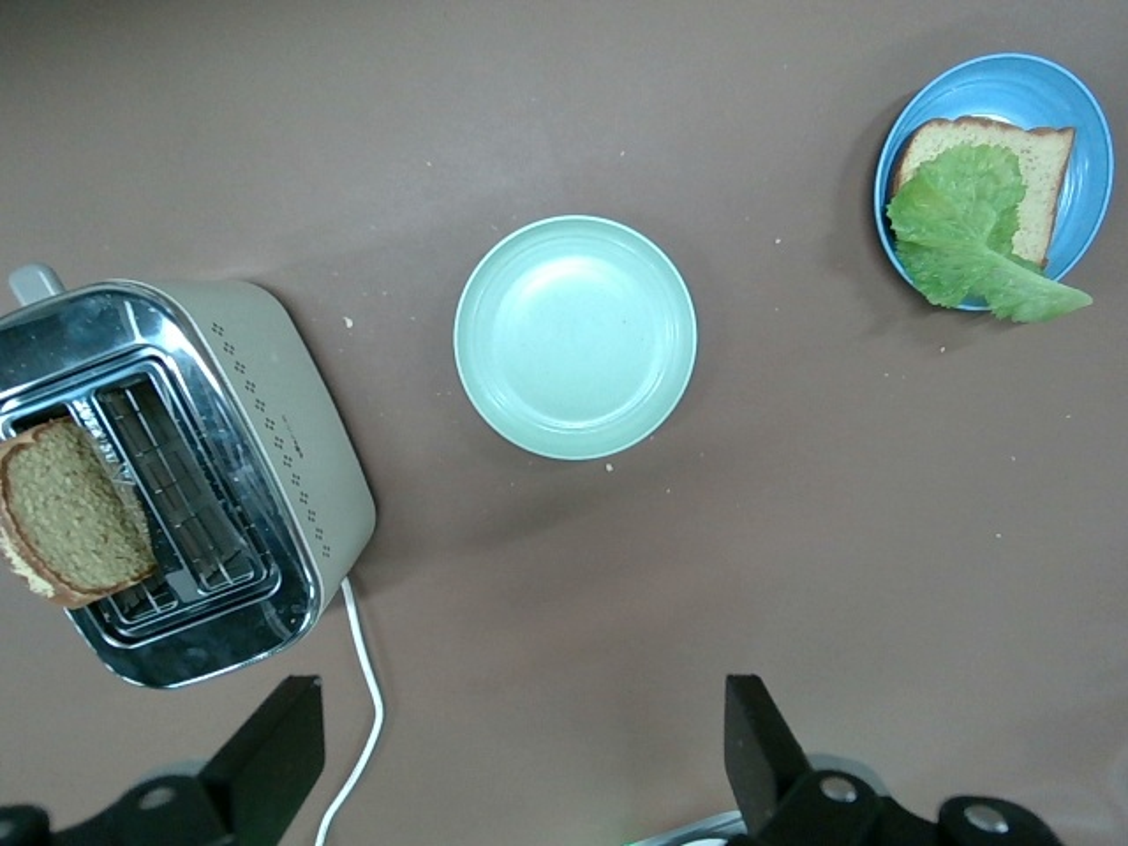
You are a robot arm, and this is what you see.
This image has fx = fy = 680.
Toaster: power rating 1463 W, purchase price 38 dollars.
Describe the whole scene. A brownish-grey surface with scattered crumbs holds a toaster with a slice of bread, an empty mint-green plate, and a blue plate with bread and a lettuce leaf. Two black gripper fingers reach in from the bottom edge.
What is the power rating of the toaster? The toaster's power rating is 1463 W.
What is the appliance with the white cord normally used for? Browning slices of bread
Is the mint-green plate at (575,337)'s width under 30 cm? True or false? True.
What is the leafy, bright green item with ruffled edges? It is a lettuce leaf.
